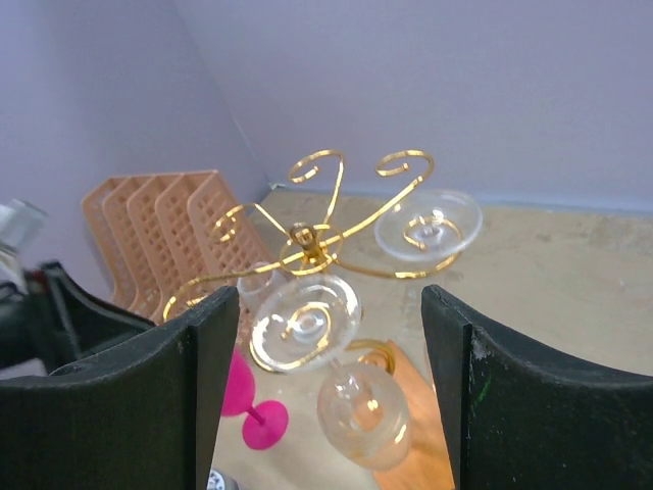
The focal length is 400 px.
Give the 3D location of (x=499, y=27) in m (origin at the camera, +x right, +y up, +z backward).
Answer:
(0.241, 0.324, -0.574)

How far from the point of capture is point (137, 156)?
0.850m

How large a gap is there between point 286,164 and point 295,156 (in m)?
0.055

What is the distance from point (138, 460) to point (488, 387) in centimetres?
7.2

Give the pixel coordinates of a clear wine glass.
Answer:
(362, 413)

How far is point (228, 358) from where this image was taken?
0.443 feet

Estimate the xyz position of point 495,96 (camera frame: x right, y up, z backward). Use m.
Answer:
(0.264, 0.251, -0.649)

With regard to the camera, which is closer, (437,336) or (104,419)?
(104,419)

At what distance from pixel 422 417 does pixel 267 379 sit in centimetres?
26.6

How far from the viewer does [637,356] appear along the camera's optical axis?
0.481m

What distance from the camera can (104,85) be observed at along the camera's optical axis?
0.777 m

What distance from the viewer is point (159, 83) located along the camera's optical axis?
0.861 metres

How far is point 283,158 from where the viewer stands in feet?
3.433

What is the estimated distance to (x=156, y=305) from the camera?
823mm

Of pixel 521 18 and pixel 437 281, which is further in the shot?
pixel 437 281

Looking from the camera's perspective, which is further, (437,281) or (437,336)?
(437,281)

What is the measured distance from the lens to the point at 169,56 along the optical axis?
86.8 centimetres

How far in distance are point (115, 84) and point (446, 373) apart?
902 millimetres
